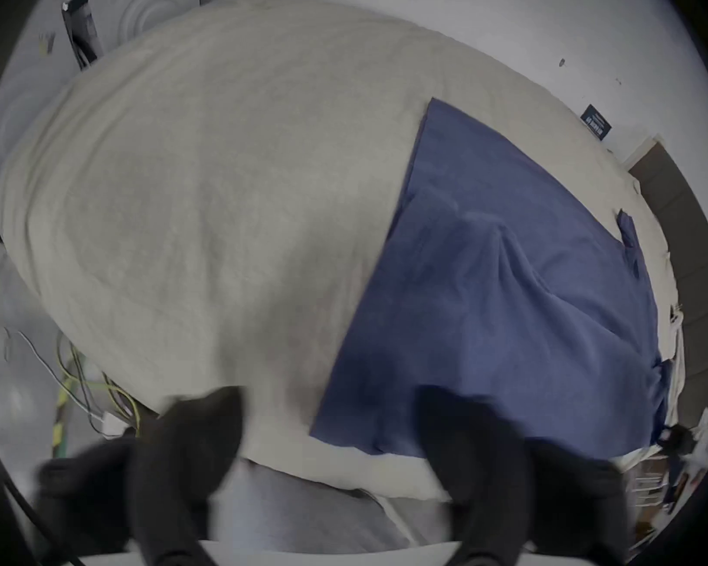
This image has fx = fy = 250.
the spot at pixel 119,355 vs the spot at pixel 196,115 farther ... The spot at pixel 196,115
the spot at pixel 318,339 vs the spot at pixel 263,129 farther ... The spot at pixel 263,129
the spot at pixel 500,134 vs the spot at pixel 352,377 farther ... The spot at pixel 500,134
